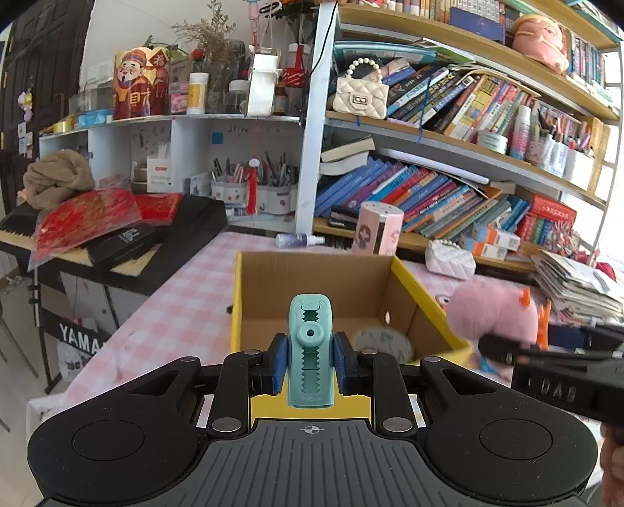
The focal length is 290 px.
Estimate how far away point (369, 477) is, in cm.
4.4
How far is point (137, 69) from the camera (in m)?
0.575
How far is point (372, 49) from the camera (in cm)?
51.6
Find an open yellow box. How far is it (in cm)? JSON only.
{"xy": [238, 312], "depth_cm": 28.6}
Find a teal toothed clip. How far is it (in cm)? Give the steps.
Position in the image: (309, 351)
Edge pixels: (311, 293), (311, 408)
Size in pixels = 408 - 293 = 115 px
Actual size ≈ 5.3 cm
Depth = focal length × actual size / size in pixels = 290 × 5.3 / 115 = 13.4 cm
